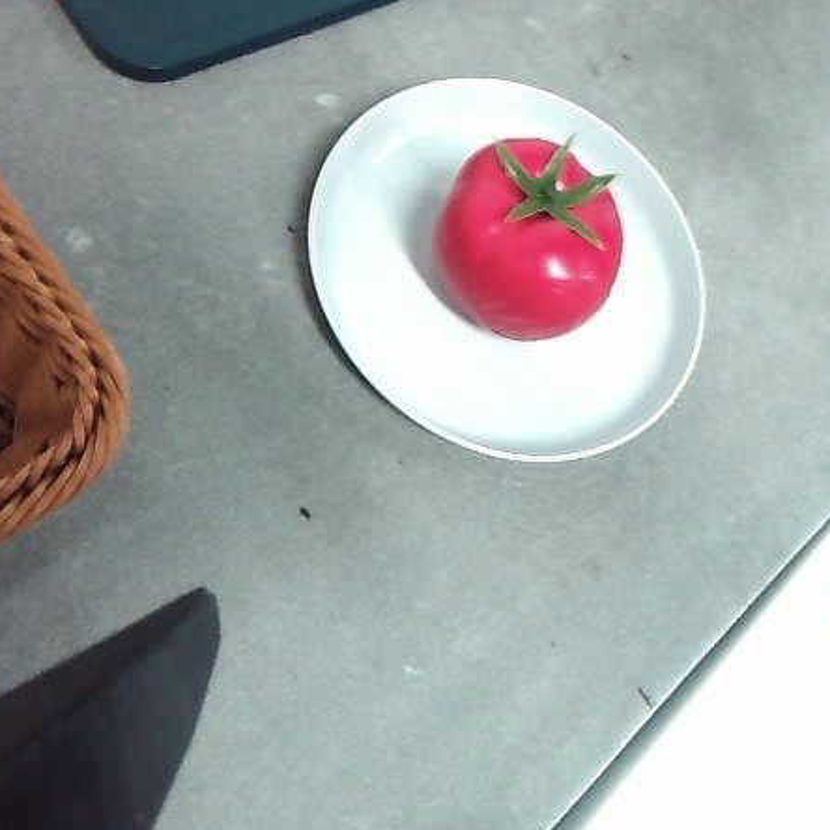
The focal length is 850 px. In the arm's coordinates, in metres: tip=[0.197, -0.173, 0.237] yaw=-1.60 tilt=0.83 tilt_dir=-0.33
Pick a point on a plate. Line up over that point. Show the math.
Plate: at (565, 397)
Where the gripper would land: (354, 716)
Error right in the image: about 0.082 m
Error up in the image: about 0.137 m
Image right, in the arm's axes = (cos(yaw), sin(yaw)) = (cos(-1.60), sin(-1.60)) = (-0.029, -1.000)
Image up, in the arm's axes = (-sin(yaw), cos(yaw)) = (1.000, -0.029)
Move = error right * image right + error up * image up = 0.082 * (-0.029, -1.000) + 0.137 * (1.000, -0.029) = (0.135, -0.086) m
Target = tip + move = (0.197, -0.173) + (0.135, -0.086) = (0.332, -0.259) m
Distance to move = sqrt(0.135^2 + (-0.086)^2) = 0.160 m
Lined up before moving (within 0.02 m)? 0.160 >= 0.02, so no
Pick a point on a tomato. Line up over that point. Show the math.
Tomato: at (528, 234)
Where the gripper would land: (354, 716)
Error right in the image: about 0.043 m
Error up in the image: about 0.172 m
Image right, in the arm's axes = (cos(yaw), sin(yaw)) = (cos(-1.60), sin(-1.60)) = (-0.029, -1.000)
Image up, in the arm's axes = (-sin(yaw), cos(yaw)) = (1.000, -0.029)
Move = error right * image right + error up * image up = 0.043 * (-0.029, -1.000) + 0.172 * (1.000, -0.029) = (0.171, -0.048) m
Target = tip + move = (0.197, -0.173) + (0.171, -0.048) = (0.368, -0.221) m
Distance to move = sqrt(0.171^2 + (-0.048)^2) = 0.178 m
Lined up before moving (within 0.02 m)? 0.178 >= 0.02, so no
